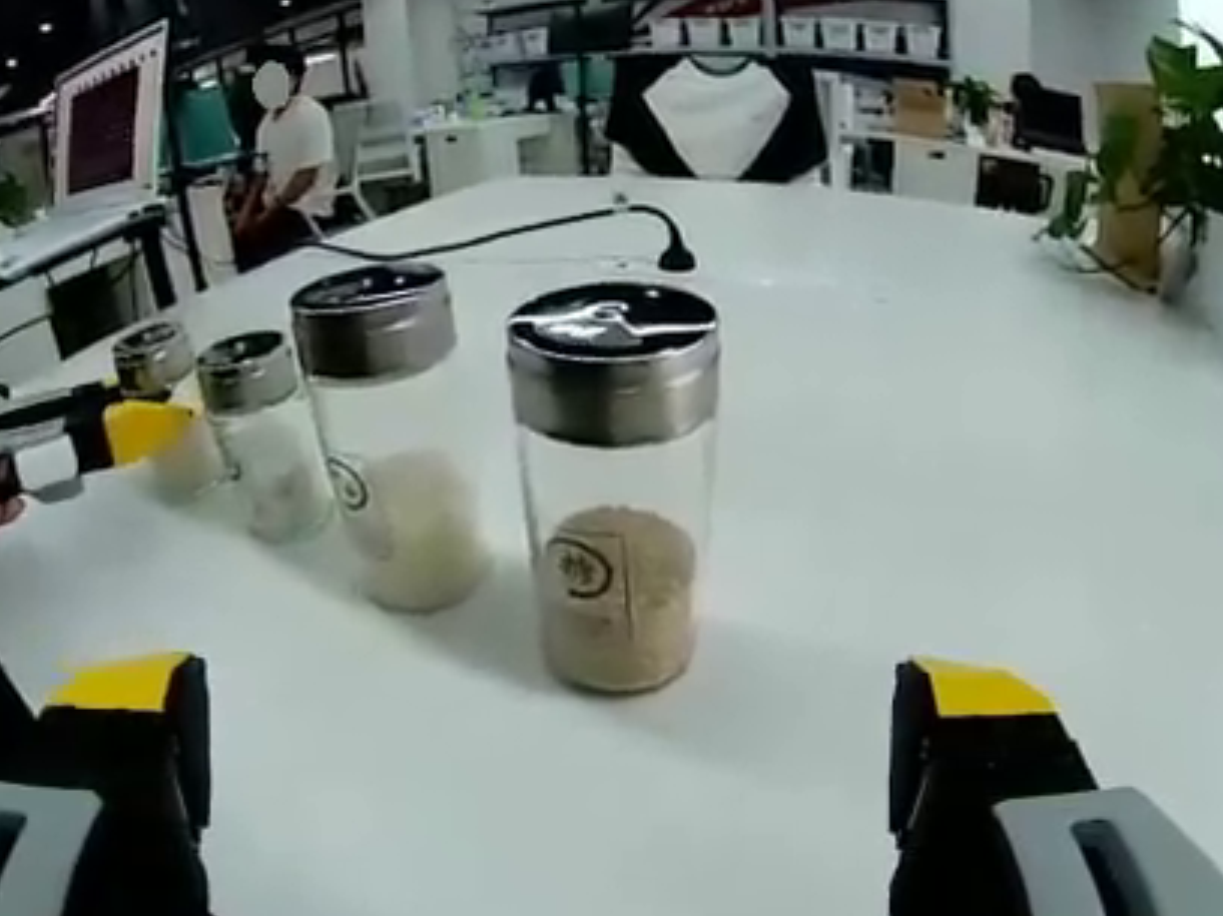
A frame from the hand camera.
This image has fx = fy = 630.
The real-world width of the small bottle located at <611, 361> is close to 4.9 centimeters.
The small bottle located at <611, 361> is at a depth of 14.0 centimeters.
